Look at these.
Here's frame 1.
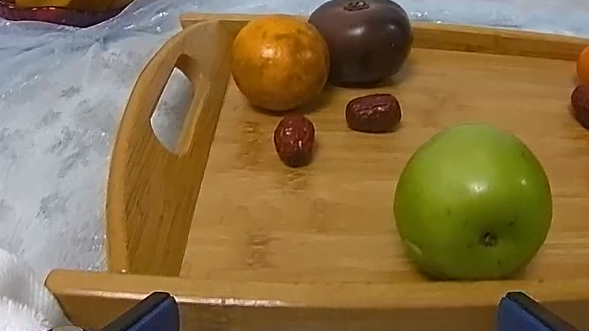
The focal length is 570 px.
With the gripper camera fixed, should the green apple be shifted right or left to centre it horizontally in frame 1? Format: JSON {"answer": "left"}
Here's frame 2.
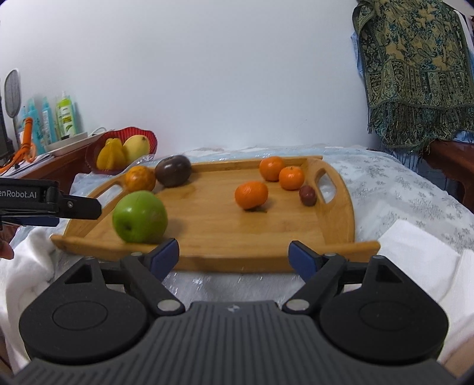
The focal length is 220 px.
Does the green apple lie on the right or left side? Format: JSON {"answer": "left"}
